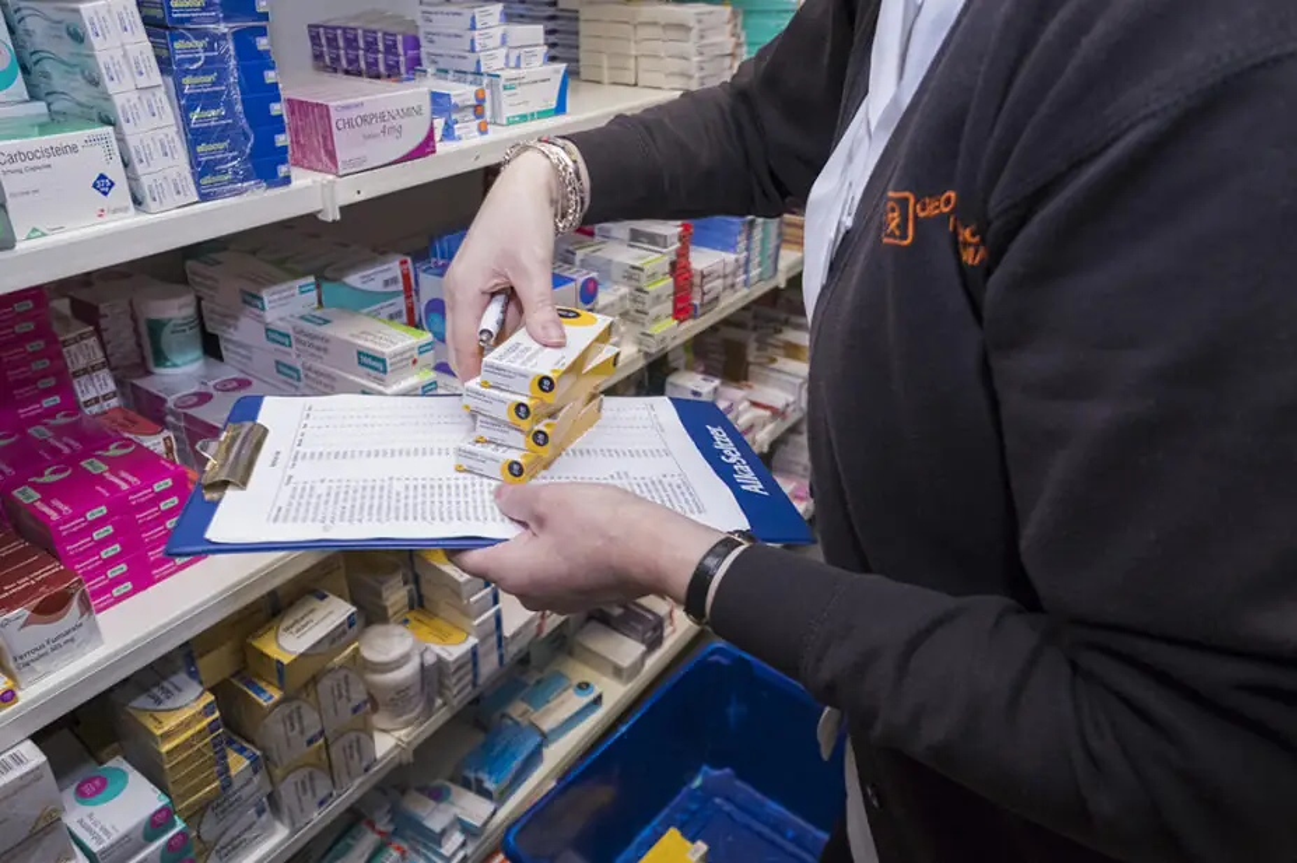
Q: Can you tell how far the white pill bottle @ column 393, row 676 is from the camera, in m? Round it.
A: 0.93 meters.
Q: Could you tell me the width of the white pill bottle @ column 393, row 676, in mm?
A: 44 millimeters.
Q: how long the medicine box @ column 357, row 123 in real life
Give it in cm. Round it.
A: 9 centimeters.
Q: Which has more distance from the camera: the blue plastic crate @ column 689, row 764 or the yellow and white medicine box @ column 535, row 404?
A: The blue plastic crate.
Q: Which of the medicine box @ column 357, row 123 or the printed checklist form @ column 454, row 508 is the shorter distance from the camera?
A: The printed checklist form.
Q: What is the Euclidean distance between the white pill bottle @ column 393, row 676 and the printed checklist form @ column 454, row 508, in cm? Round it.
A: 34 centimeters.
